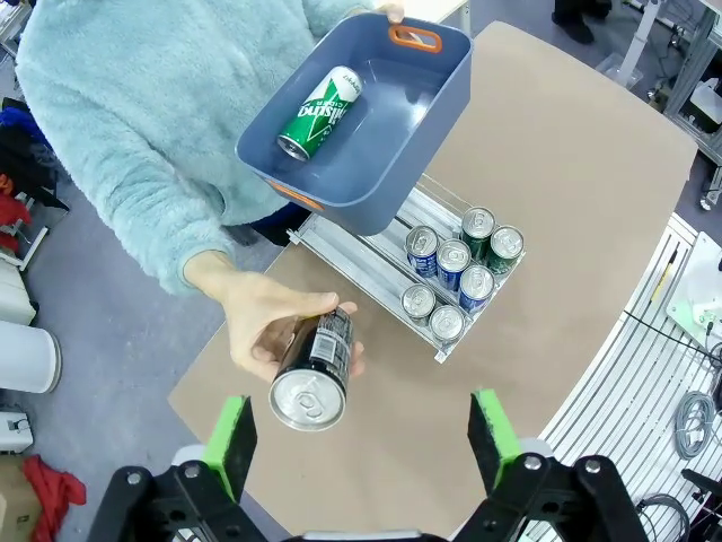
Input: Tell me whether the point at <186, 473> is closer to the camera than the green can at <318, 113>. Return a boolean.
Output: True
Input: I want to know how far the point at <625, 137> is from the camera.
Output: 72.0 cm.
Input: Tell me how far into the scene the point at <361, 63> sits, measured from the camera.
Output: 54.8 cm.
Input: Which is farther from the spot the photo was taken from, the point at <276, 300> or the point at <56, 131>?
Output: The point at <56, 131>.
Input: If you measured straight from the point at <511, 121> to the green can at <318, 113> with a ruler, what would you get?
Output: 48.4 cm.
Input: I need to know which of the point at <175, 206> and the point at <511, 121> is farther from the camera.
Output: The point at <511, 121>.
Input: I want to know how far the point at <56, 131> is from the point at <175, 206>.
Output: 23.2 cm.
